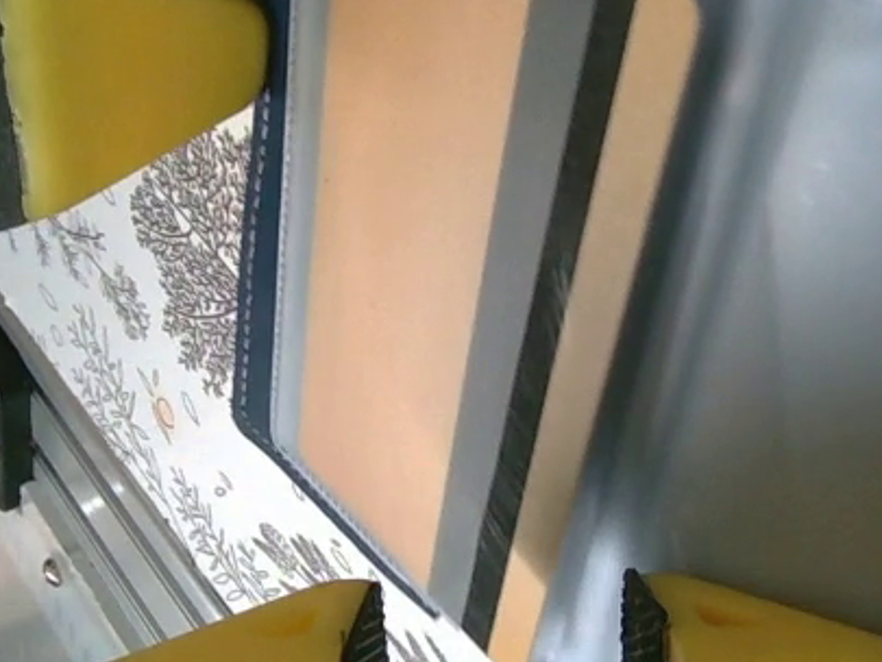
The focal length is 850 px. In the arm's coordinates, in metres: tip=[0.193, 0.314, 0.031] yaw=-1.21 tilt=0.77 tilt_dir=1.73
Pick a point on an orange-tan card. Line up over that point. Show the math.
Orange-tan card: at (412, 227)
Where the gripper would land: (562, 574)
Gap right in the picture ≈ -0.025 m
Gap up in the picture ≈ 0.037 m
Picture right, in the arm's axes = (cos(yaw), sin(yaw)) = (cos(-1.21), sin(-1.21)) = (0.353, -0.936)
Picture up, in the arm's axes = (-sin(yaw), cos(yaw)) = (0.936, 0.353)
Move = gap right * picture right + gap up * picture up = -0.025 * (0.353, -0.936) + 0.037 * (0.936, 0.353) = (0.026, 0.036) m
Target = tip + move = (0.193, 0.314) + (0.026, 0.036) = (0.219, 0.350) m
Distance to move = sqrt(0.026^2 + 0.036^2) = 0.044 m
Lined up before moving (within 0.02 m)? 0.044 >= 0.02, so no
